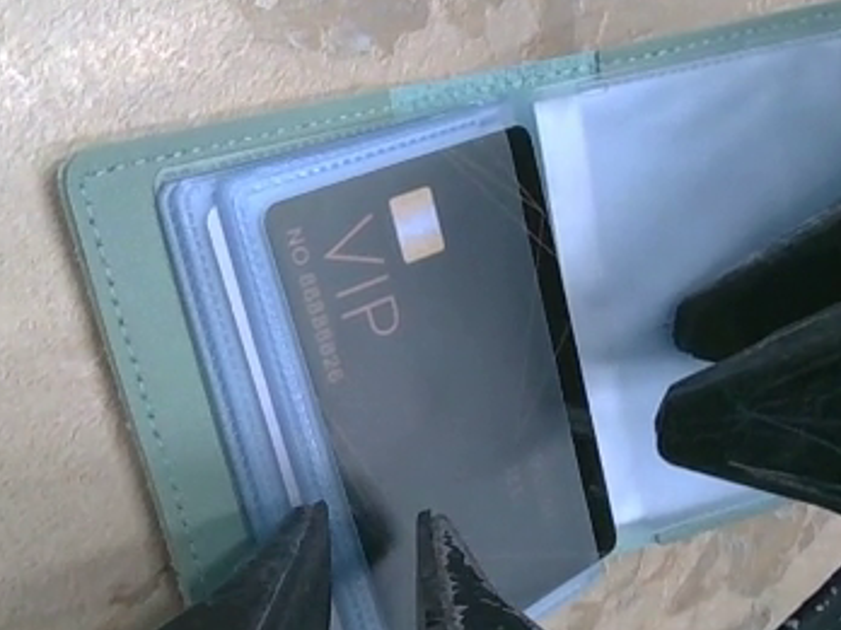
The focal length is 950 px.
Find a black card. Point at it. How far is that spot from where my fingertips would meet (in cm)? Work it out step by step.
Where the fingertips would meet: at (369, 533), depth ≈ 14.8 cm
Black card: at (419, 261), depth ≈ 15.9 cm
Ahead = object depth − fingertip depth = 15.9 − 14.8 = 1.1 cm
Right of the fingertips ≈ 0.8 cm
Down from the fingertips ≈ -4.4 cm
Distance = √(ahead² + right² + down²) = √(1.1² + 0.8² + (-4.4)²) = 4.6 cm
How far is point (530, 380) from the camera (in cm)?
17.5
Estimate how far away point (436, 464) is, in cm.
16.5
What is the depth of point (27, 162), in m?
0.130
